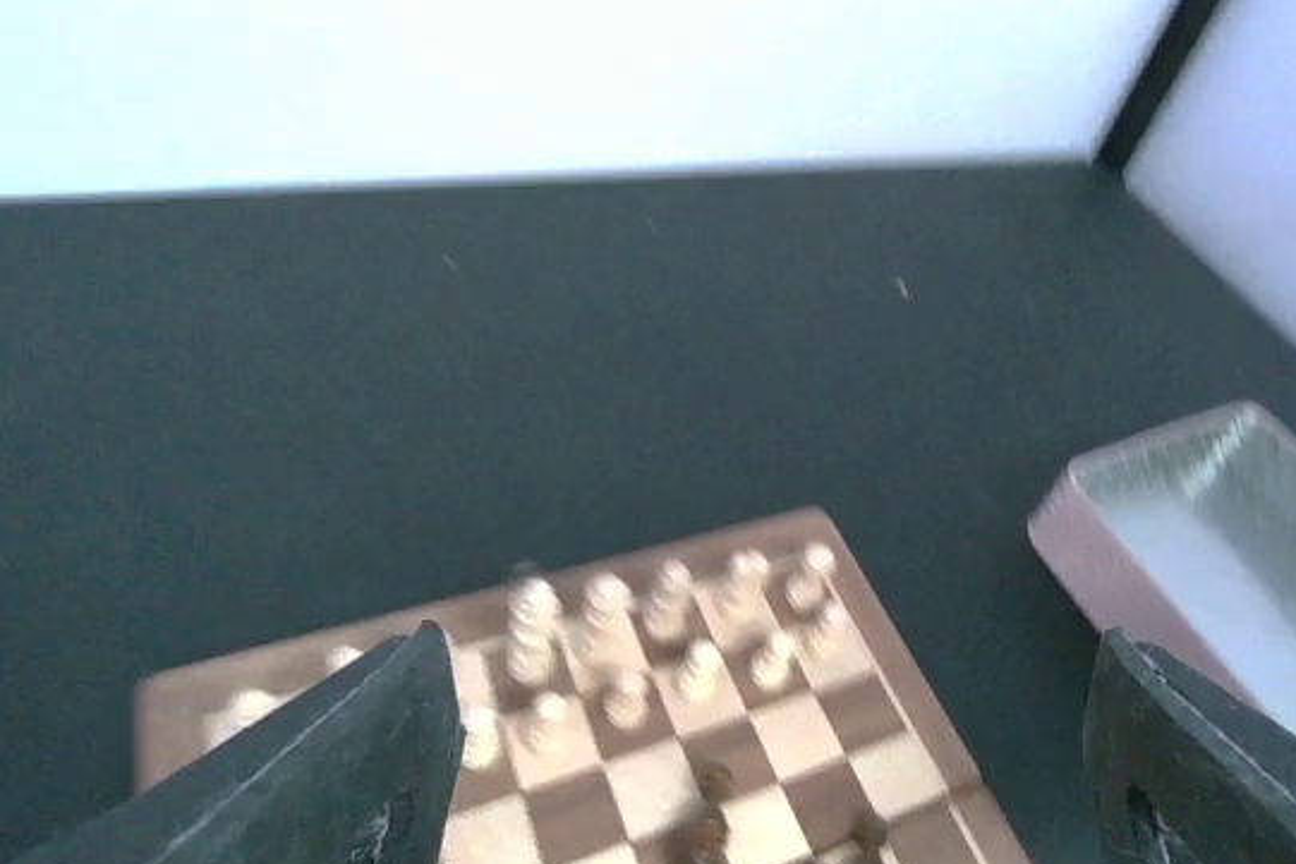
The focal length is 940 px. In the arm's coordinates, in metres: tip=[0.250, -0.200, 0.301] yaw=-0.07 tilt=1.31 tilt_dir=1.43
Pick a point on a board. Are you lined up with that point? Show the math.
Board: at (556, 838)
Where the gripper would land if lowered straight down: below the image
Gap right in the image ≈ -0.013 m
Gap up in the image ≈ 0.088 m
Image right, in the arm's axes = (cos(yaw), sin(yaw)) = (cos(-0.07), sin(-0.07)) = (0.998, -0.070)
Image up, in the arm's axes = (-sin(yaw), cos(yaw)) = (0.070, 0.998)
Move = gap right * image right + gap up * image up = -0.013 * (0.998, -0.070) + 0.088 * (0.070, 0.998) = (-0.007, 0.089) m
Goal = tip + move = (0.250, -0.200) + (-0.007, 0.089) = (0.243, -0.111) m
Length of the move = sqrt((-0.007)^2 + 0.089^2) = 0.089 m
Lined up (within 0.02 m)? 0.089 >= 0.02, so no
